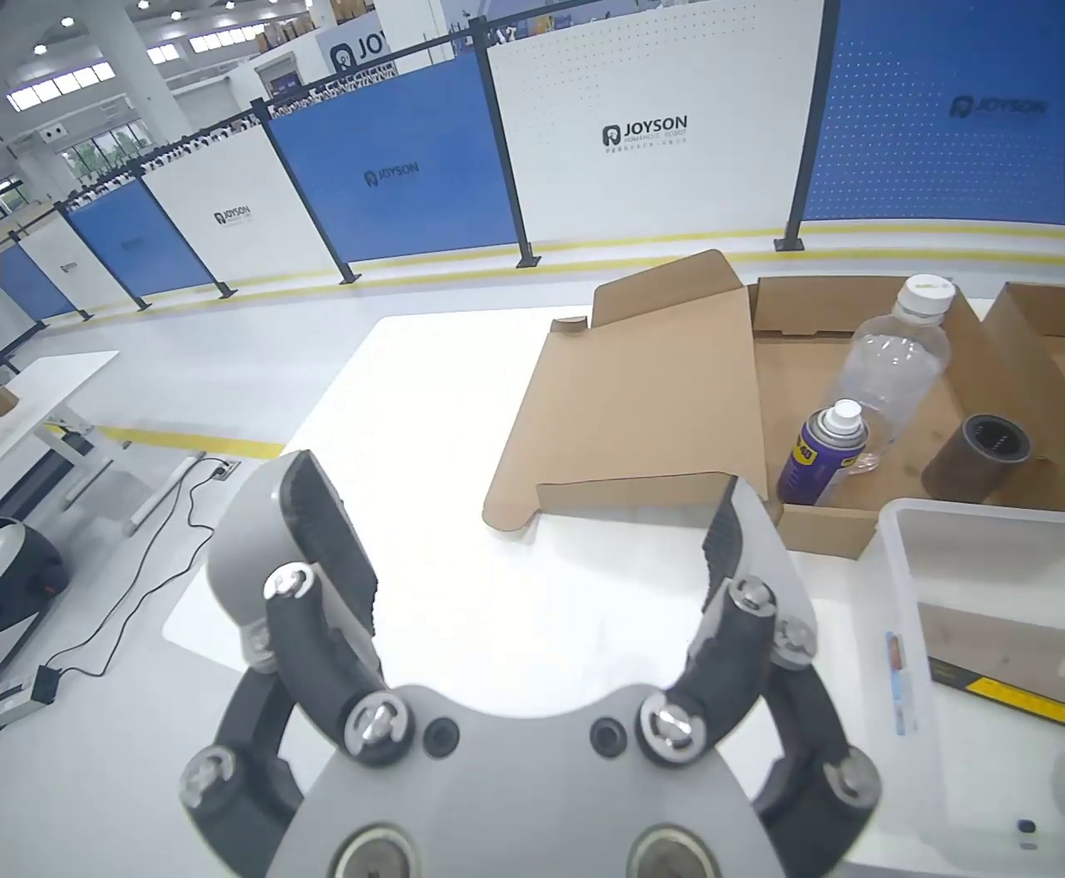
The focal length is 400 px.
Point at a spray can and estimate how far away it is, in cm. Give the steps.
Location: (834, 434)
Edge pixels: (797, 437), (846, 470)
Span in pixels = √((846 − 797)² + (470 − 437)²) = 59 px
Real span ≈ 4.3 cm
Distance from the camera = focal length × real span ÷ span in pixels = 400 × 4.3 ÷ 59 = 29.2 cm
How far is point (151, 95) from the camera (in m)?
2.543
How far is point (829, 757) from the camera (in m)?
0.064
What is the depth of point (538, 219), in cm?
236.7
